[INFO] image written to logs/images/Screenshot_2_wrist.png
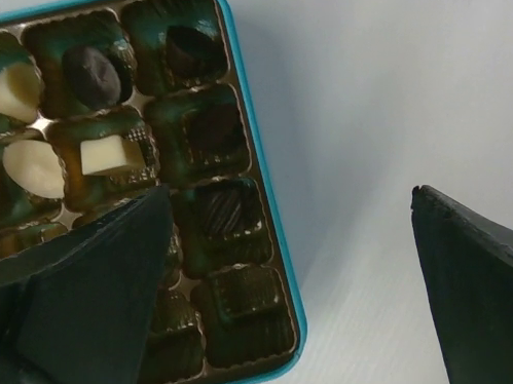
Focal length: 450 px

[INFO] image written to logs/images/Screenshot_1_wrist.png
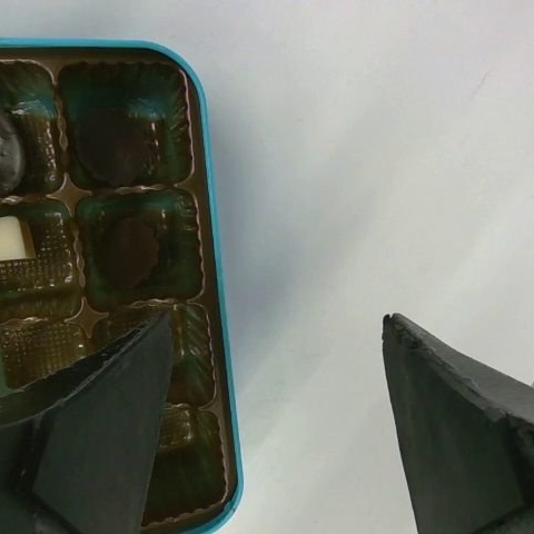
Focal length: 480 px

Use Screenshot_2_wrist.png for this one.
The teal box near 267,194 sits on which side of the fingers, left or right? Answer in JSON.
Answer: {"result": "left"}
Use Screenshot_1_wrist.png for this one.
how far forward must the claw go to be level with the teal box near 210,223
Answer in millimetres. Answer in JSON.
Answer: {"result_mm": 37}
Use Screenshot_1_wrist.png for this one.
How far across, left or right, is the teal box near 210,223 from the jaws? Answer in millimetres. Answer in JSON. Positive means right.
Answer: {"right_mm": -23}
